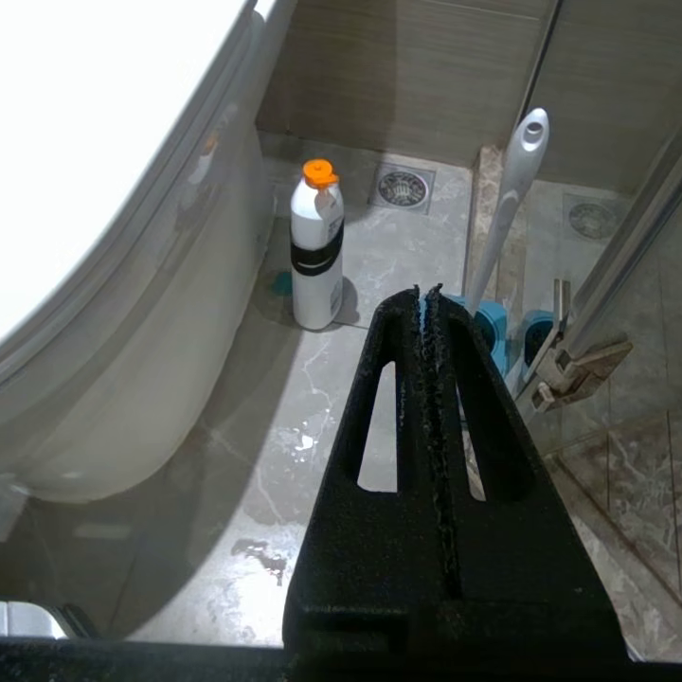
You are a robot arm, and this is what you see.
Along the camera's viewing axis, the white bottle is 613 mm out.
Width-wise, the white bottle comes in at 54 mm.
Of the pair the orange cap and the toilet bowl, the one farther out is the orange cap.
